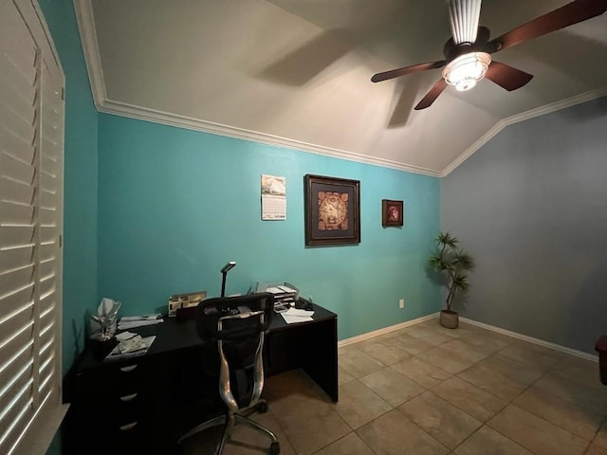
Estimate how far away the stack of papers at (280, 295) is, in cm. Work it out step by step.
Opposite edges: (265, 291), (297, 291)
Real size ≈ 28.8 cm
Size in the image = 297 - 265 = 32 px
Focal length ≈ 220 px
Depth = focal length * real size / size in the image = 220 * 28.8 / 32 = 198.0 cm
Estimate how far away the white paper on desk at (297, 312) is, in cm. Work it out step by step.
Opposite edges: (286, 311), (313, 314)
Real size ≈ 22.4 cm
Size in the image = sqrt((313 - 286)^2 + (314 - 311)^2) = 27 px
Depth = focal length * real size / size in the image = 220 * 22.4 / 27 = 182.5 cm
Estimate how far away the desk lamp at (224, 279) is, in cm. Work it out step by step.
Opposite edges: (233, 261), (220, 297)
Real size ≈ 27.2 cm
Size in the image = sqrt((233 - 220)^2 + (297 - 261)^2) = 38 px
Depth = focal length * real size / size in the image = 220 * 27.2 / 38 = 157.5 cm
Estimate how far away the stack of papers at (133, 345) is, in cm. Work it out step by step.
Opposite edges: (105, 358), (155, 336)
Real size ≈ 30.8 cm
Size in the image = sqrt((155 - 105)^2 + (358 - 336)^2) = 55 px
Depth = focal length * real size / size in the image = 220 * 30.8 / 55 = 123.2 cm
